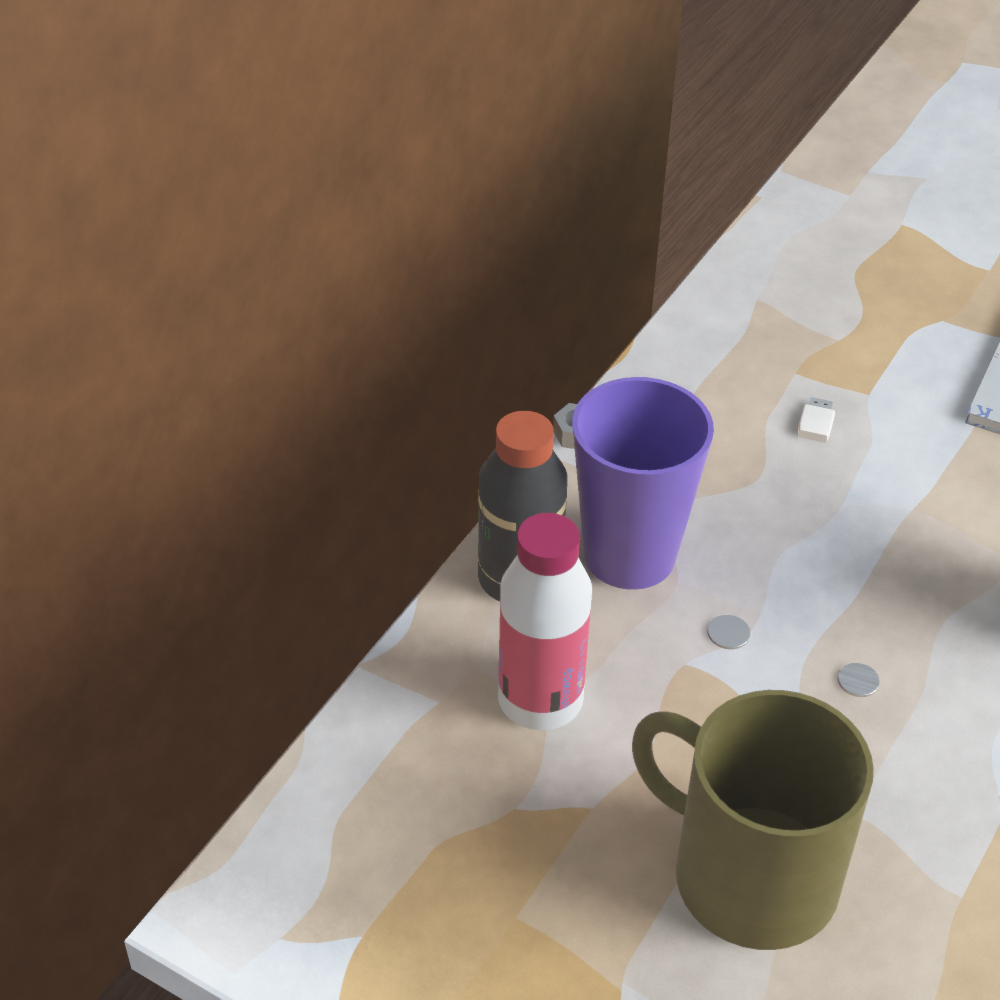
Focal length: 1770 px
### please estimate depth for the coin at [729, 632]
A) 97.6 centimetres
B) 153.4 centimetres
A) 97.6 centimetres

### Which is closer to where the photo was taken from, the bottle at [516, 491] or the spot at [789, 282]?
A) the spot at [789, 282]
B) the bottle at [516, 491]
B) the bottle at [516, 491]

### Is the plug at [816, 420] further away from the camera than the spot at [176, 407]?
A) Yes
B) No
B) No

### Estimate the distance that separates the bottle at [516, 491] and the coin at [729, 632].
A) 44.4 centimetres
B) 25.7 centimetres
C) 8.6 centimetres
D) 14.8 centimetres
D) 14.8 centimetres

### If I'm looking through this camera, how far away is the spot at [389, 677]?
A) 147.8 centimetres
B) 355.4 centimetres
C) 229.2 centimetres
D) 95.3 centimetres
D) 95.3 centimetres

